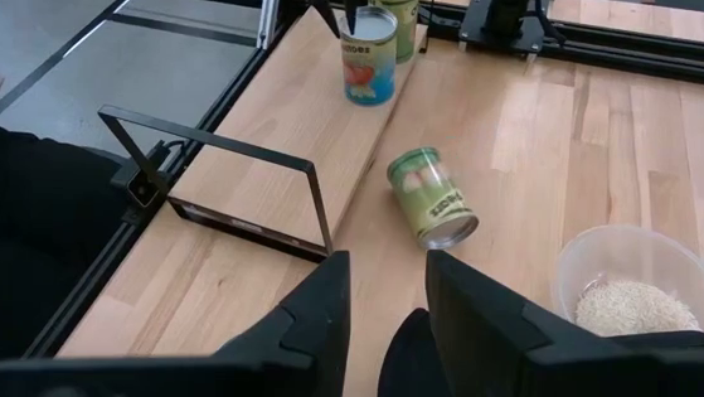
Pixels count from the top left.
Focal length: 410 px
Question: how far the point at (320, 82) from the spot at pixel (292, 141)
No need to be exact.
Answer: I'd say 112mm.

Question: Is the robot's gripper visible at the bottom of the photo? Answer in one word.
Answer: Yes

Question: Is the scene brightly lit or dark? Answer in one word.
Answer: Bright

Question: So how far away from us is the point at (154, 301) in this picture? No need to be exact.
Answer: 437mm from the camera.

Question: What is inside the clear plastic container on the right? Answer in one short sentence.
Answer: Small pale grains that look like rice are inside the container.

Question: What's the depth of the spot at pixel (292, 141) in this frame? No need to be exact.
Answer: Its depth is about 497mm.

Question: From where this photo was taken, how far away is the point at (221, 251)? No need to be exact.
Answer: 468mm or so.

